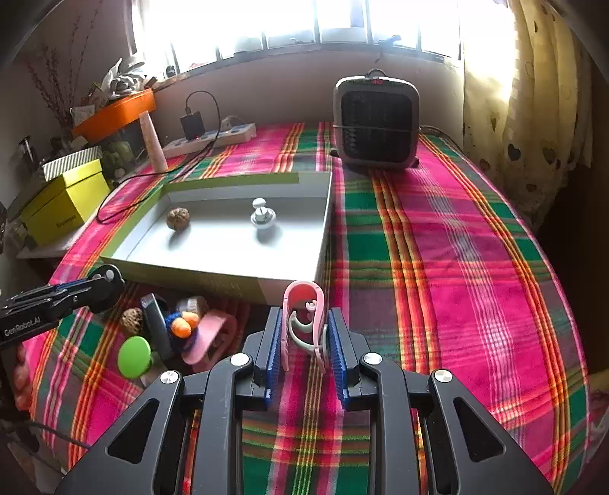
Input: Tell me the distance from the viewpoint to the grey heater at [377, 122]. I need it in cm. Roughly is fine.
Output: About 26 centimeters.
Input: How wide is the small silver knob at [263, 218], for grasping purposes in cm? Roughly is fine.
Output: About 2 centimeters.
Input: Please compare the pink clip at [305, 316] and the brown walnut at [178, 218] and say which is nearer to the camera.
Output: The pink clip.
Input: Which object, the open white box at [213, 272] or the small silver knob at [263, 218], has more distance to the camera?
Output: The small silver knob.
